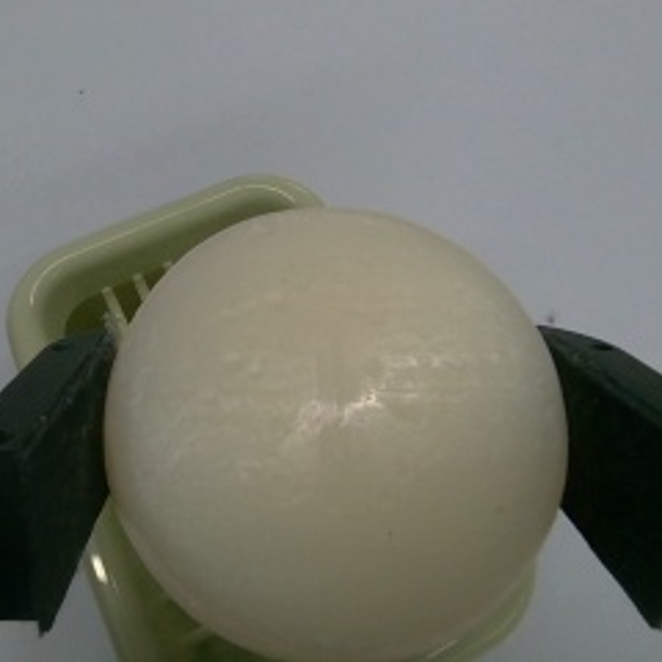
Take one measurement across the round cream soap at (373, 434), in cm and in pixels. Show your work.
Physical span ≈ 6.1 cm
Opposite edges: (106, 434), (564, 434)
Span in the image = 564 − 106 = 458 px
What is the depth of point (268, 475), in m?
0.071
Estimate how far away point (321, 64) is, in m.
0.219
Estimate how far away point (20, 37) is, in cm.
22.6
